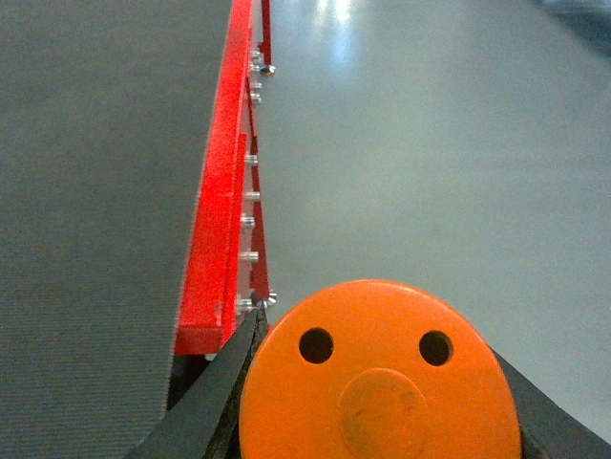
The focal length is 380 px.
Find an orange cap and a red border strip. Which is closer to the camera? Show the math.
Orange cap: at (372, 370), depth ≈ 6.4 cm
Red border strip: at (204, 295), depth ≈ 27.2 cm
Comparison: 6.4 < 27.2
Closer to the camera: orange cap
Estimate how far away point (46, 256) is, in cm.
28.9
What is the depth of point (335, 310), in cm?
6.8
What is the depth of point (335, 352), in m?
0.07
